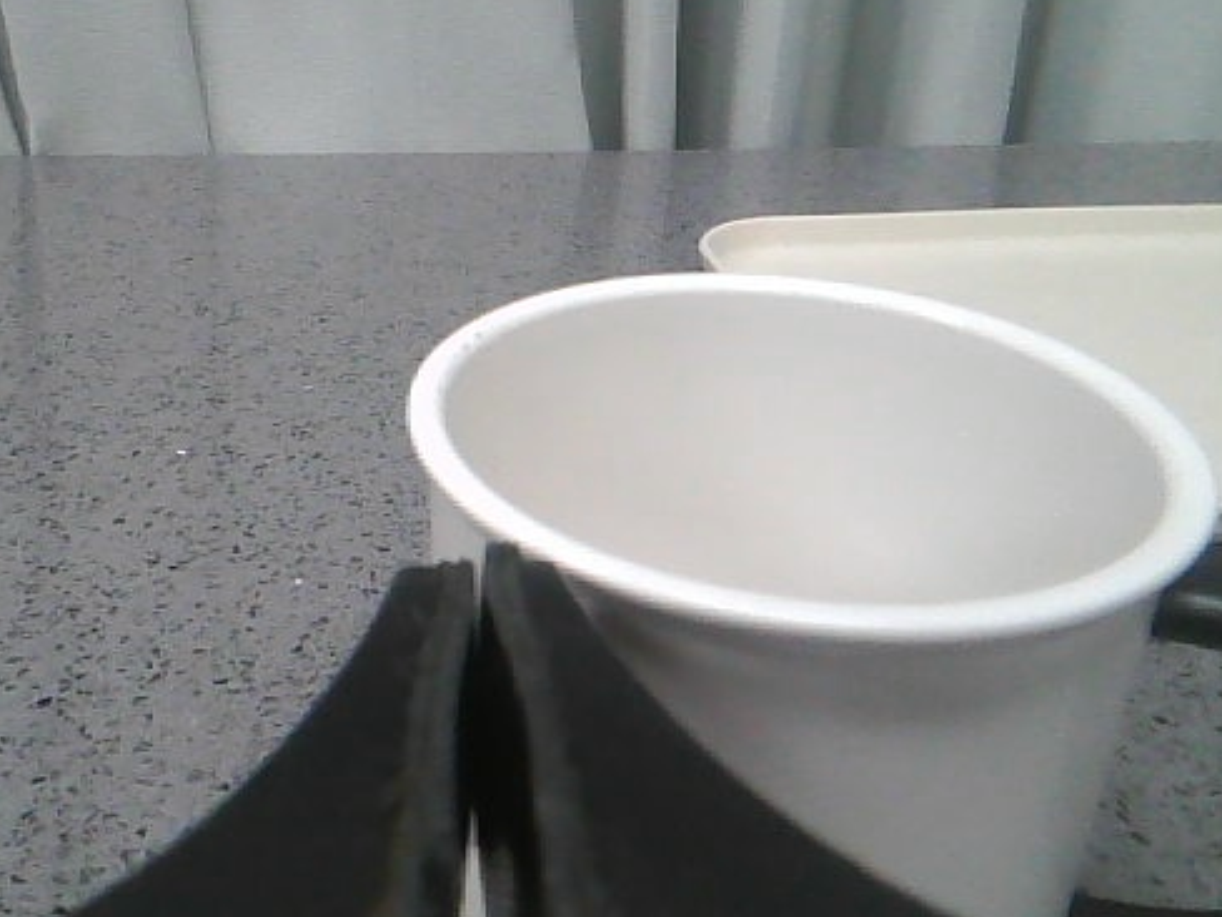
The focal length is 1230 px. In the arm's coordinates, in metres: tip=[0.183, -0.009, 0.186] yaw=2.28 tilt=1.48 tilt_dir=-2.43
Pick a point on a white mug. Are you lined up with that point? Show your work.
White mug: pixel (850, 444)
Spot straight below the gripper: below the image
Gap right in the image ~ 0.061 m
Gap up in the image ~ 0.080 m
Image right, in the arm's axes = (cos(yaw), sin(yaw)) = (cos(2.28), sin(2.28)) = (-0.651, 0.759)
Image up, in the arm's axes = (-sin(yaw), cos(yaw)) = (-0.759, -0.651)
Move = gap right * image right + gap up * image up = 0.061 * (-0.651, 0.759) + 0.080 * (-0.759, -0.651) = (-0.100, -0.006) m
Target = tip + move = (0.183, -0.009) + (-0.100, -0.006) = (0.083, -0.015) m
Distance to move = sqrt((-0.100)**2 + (-0.006)**2) = 0.100 m
Lined up (within 0.02 m)? 0.100 >= 0.02, so no
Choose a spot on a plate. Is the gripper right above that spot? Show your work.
Plate: pixel (1075, 294)
Spot straight below the gripper: below the image
Gap right in the image ~ 0.214 m
Gap up in the image ~ 0.303 m
Image right, in the arm's axes = (cos(yaw), sin(yaw)) = (cos(2.28), sin(2.28)) = (-0.651, 0.759)
Image up, in the arm's axes = (-sin(yaw), cos(yaw)) = (-0.759, -0.651)
Move = gap right * image right + gap up * image up = 0.214 * (-0.651, 0.759) + 0.303 * (-0.759, -0.651) = (-0.369, -0.035) m
Target = tip + move = (0.183, -0.009) + (-0.369, -0.035) = (-0.186, -0.044) m
Distance to move = sqrt((-0.369)**2 + (-0.035)**2) = 0.371 m
Lined up (within 0.02 m)? 0.371 >= 0.02, so no
